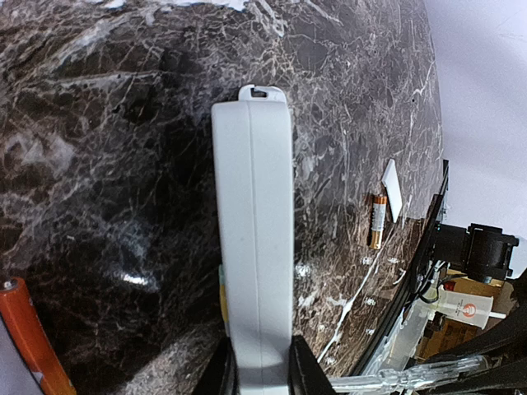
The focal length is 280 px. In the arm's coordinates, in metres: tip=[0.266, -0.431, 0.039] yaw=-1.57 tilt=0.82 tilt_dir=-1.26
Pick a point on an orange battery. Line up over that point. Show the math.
Orange battery: at (39, 364)
Where the gripper would land: (218, 319)
Offset right in the picture ≈ -0.071 m
Offset up in the picture ≈ 0.017 m (measured in the arm's xy plane; from this camera angle, the point appears below the landing spot)
Picture right, in the arm's axes = (cos(yaw), sin(yaw)) = (cos(-1.57), sin(-1.57)) = (0.001, -1.000)
Picture up, in the arm's axes = (-sin(yaw), cos(yaw)) = (1.000, 0.001)
Move = offset right * picture right + offset up * picture up = -0.071 * (0.001, -1.000) + 0.017 * (1.000, 0.001) = (0.017, 0.071) m
Goal = tip + move = (0.266, -0.431) + (0.017, 0.071) = (0.283, -0.360) m
Distance to move = sqrt(0.017^2 + 0.071^2) = 0.073 m
Lined up before the move (within 0.02 m)? 0.073 >= 0.02, so no
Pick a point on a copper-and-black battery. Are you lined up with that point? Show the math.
Copper-and-black battery: at (380, 201)
Where the gripper would land: (218, 319)
Offset right in the picture ≈ 0.148 m
Offset up in the picture ≈ 0.029 m
Picture right, in the arm's axes = (cos(yaw), sin(yaw)) = (cos(-1.57), sin(-1.57)) = (0.001, -1.000)
Picture up, in the arm's axes = (-sin(yaw), cos(yaw)) = (1.000, 0.001)
Move = offset right * picture right + offset up * picture up = 0.148 * (0.001, -1.000) + 0.029 * (1.000, 0.001) = (0.029, -0.148) m
Goal = tip + move = (0.266, -0.431) + (0.029, -0.148) = (0.295, -0.579) m
Distance to move = sqrt(0.029^2 + (-0.148)^2) = 0.151 m
Lined up (within 0.02 m)? 0.151 >= 0.02, so no
